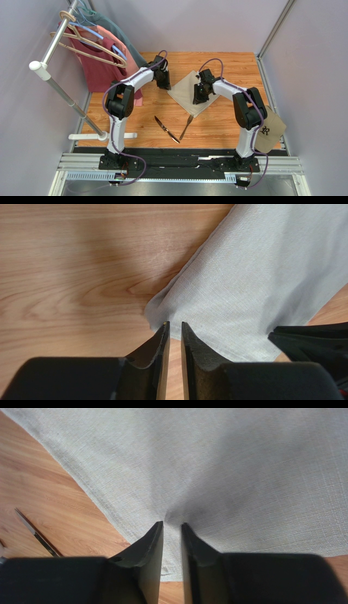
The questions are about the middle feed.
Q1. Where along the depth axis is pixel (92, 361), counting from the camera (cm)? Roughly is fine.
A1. 3 cm.

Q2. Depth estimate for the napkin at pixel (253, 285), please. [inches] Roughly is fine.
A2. 8 in.

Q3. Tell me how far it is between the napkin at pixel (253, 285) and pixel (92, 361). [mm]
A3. 196 mm.

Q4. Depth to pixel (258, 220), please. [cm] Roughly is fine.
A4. 16 cm.

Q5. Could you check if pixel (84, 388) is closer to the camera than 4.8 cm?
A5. Yes.

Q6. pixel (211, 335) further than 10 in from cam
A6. No.

